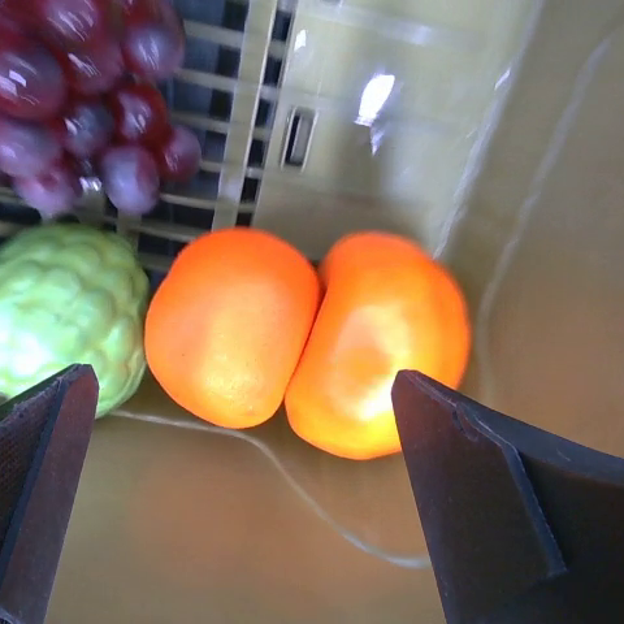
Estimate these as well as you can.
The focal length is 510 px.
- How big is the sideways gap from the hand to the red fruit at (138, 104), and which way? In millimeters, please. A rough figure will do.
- Left 35 millimetres
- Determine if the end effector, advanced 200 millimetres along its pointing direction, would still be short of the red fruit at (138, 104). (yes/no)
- No
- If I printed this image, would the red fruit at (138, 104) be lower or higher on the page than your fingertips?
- Higher
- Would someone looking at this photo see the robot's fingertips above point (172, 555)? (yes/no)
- Yes
